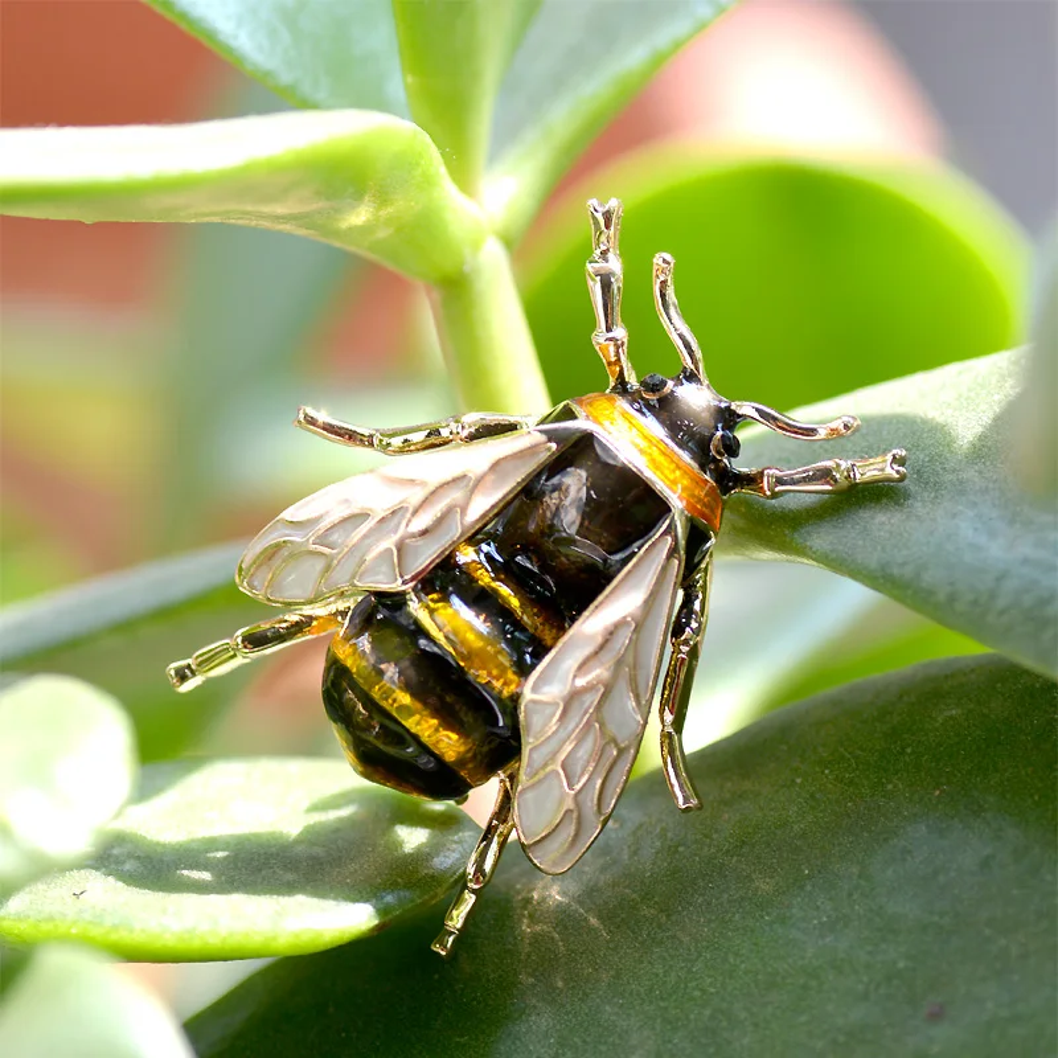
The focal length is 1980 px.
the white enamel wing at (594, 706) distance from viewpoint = 9 centimeters
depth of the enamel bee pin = 9 centimeters
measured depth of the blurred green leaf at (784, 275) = 13 centimeters
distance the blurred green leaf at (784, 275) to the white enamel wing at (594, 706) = 5 centimeters
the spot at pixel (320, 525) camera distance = 10 centimeters
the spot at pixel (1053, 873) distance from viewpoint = 8 centimeters
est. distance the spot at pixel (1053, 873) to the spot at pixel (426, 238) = 4 centimeters
